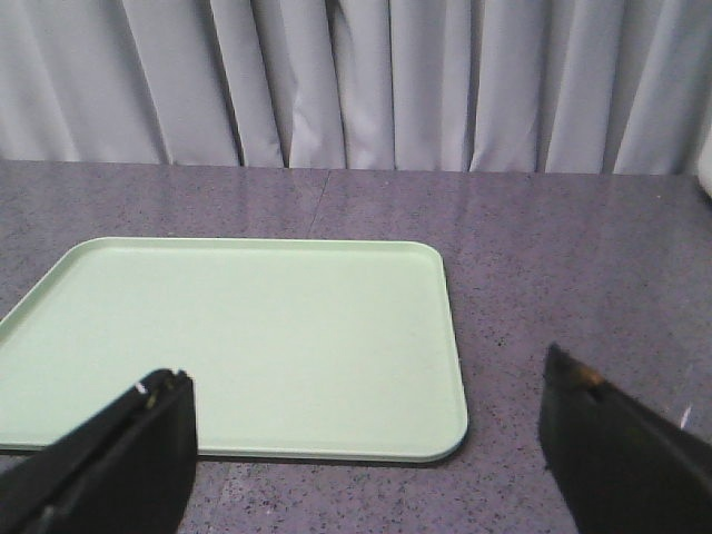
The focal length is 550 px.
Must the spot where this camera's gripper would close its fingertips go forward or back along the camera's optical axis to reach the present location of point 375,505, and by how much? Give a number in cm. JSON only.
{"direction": "forward", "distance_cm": 21.4}

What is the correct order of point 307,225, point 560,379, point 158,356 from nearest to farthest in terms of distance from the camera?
point 560,379
point 158,356
point 307,225

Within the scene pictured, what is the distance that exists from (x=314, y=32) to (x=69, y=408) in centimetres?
51.2

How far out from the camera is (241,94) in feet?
2.428

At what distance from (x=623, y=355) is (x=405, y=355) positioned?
0.569 feet

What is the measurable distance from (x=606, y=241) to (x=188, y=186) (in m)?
0.522

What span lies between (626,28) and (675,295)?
13.79 inches

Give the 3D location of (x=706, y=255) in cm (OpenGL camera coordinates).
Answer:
(36.5, -0.1, -56.9)

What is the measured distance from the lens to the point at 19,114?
0.794 metres

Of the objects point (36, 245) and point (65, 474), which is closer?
point (65, 474)

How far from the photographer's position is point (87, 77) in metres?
0.751

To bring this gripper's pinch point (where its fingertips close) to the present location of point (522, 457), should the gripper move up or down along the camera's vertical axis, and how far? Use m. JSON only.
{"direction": "down", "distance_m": 0.100}

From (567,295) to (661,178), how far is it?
33.6 centimetres

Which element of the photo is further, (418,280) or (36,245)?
(36,245)

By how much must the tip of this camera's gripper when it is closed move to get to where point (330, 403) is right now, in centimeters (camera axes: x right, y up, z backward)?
(-1.8, -7.5, -27.8)

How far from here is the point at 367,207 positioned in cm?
67.6

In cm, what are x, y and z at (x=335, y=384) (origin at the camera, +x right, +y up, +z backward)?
(-1.3, -9.7, -41.0)

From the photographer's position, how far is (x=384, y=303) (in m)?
0.494

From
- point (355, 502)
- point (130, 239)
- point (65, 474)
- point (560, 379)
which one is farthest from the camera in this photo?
point (130, 239)

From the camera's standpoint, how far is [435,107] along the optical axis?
742 millimetres

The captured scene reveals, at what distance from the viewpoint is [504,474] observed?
347mm

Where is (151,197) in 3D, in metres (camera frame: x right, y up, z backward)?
(-0.259, 0.073, -0.711)

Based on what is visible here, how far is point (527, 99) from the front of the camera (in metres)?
0.716

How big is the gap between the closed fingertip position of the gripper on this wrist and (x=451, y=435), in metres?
0.271

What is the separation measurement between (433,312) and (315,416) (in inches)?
5.98

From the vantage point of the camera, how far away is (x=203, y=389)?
0.406m

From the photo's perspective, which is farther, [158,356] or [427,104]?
[427,104]
